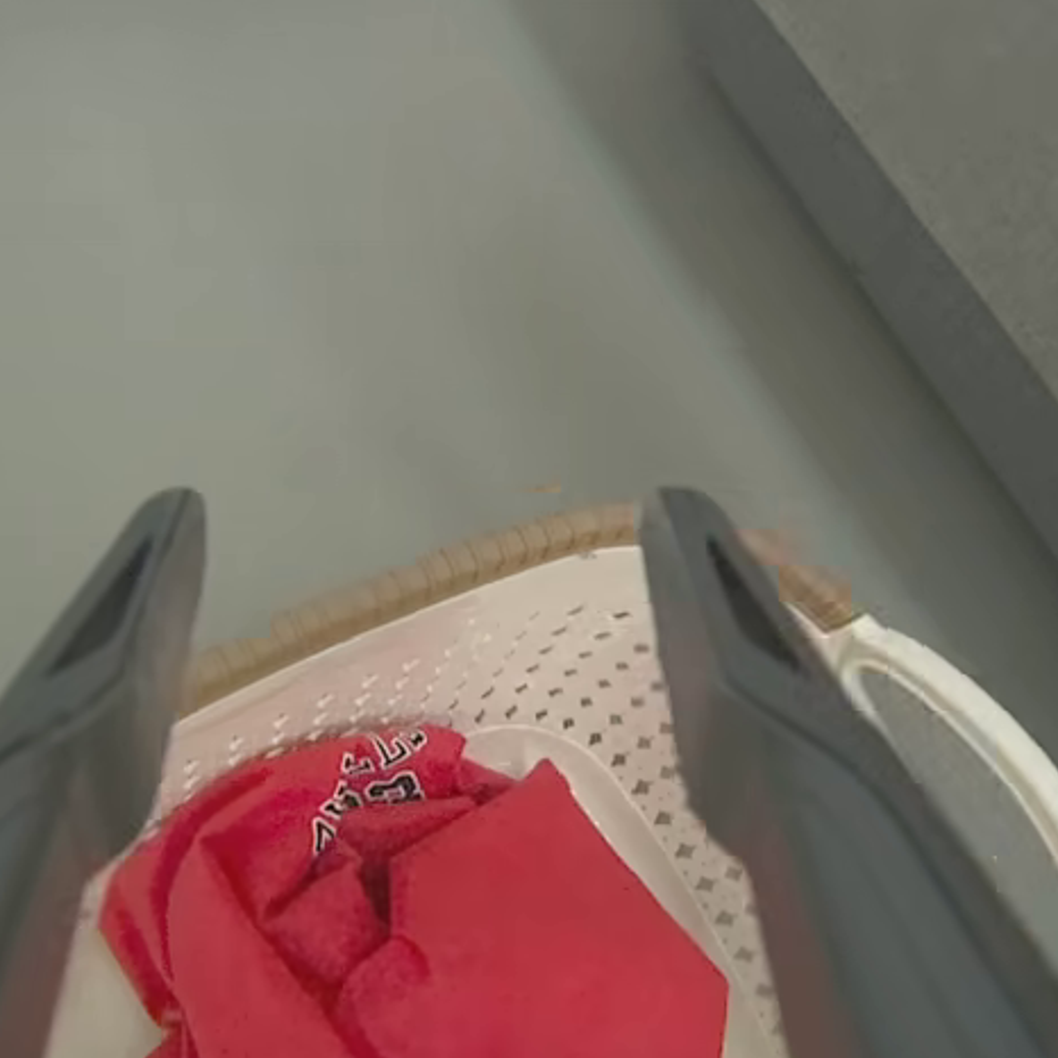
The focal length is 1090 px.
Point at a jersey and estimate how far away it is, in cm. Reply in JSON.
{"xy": [421, 1006], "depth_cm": 27.3}
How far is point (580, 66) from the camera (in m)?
0.549
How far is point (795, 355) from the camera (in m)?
0.510
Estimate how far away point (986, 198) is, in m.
0.359
